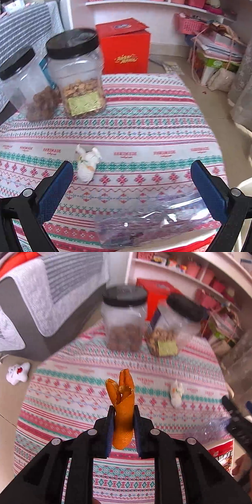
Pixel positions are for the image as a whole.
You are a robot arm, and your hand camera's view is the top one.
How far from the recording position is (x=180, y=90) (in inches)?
13.87

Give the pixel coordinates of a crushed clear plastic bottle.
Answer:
(151, 218)

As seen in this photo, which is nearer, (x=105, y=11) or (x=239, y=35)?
(x=239, y=35)

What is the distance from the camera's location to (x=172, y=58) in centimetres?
98.6

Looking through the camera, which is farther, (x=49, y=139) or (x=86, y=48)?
(x=49, y=139)

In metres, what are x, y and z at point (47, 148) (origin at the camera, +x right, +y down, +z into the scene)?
(-0.156, 0.045, 0.257)

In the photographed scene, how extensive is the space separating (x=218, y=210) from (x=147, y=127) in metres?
0.229

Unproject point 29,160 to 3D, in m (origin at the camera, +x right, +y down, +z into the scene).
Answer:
(-0.196, 0.070, 0.241)

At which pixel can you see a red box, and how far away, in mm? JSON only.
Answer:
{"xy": [125, 46], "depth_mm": 633}

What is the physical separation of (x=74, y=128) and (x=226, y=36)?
2.652 ft

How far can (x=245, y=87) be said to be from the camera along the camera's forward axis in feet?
1.559

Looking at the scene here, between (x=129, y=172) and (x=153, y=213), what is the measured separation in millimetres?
87

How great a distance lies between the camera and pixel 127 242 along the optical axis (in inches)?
5.33

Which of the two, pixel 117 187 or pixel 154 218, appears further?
pixel 117 187

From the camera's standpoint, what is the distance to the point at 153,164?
240 mm

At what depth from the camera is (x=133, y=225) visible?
149 millimetres

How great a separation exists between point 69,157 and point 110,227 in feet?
0.492

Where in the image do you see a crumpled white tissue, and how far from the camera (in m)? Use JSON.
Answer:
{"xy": [87, 164], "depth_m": 0.220}

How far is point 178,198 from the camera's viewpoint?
0.180 m

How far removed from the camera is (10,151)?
25.0cm
